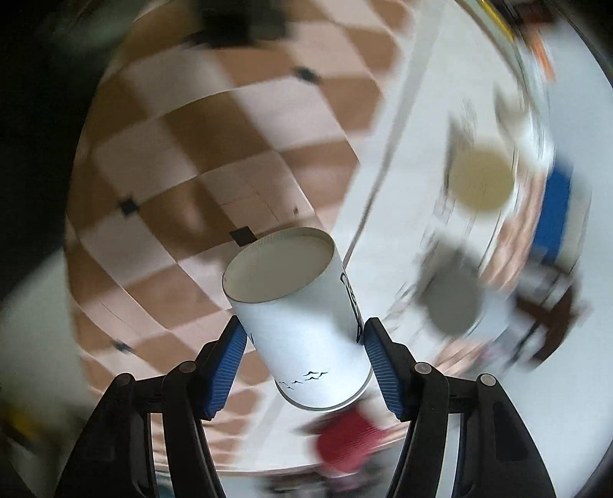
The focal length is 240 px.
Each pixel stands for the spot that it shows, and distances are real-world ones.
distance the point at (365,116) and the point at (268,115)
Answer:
0.071 metres
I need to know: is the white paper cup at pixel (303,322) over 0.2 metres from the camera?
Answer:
no
